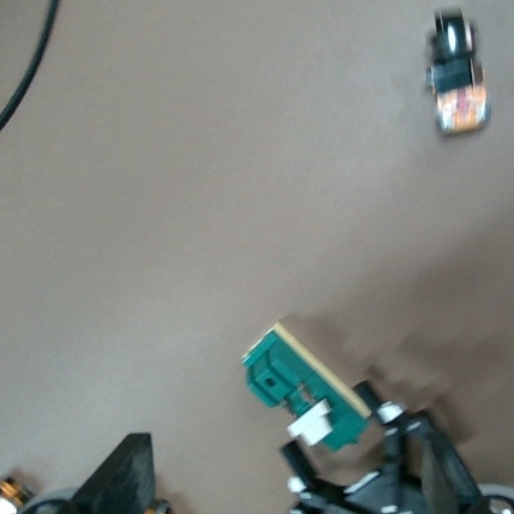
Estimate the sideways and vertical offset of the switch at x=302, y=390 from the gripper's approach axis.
It's 0.001 meters to the right and 0.061 meters down in the gripper's frame.
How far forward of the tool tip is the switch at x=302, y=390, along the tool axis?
Still 0.221 meters.
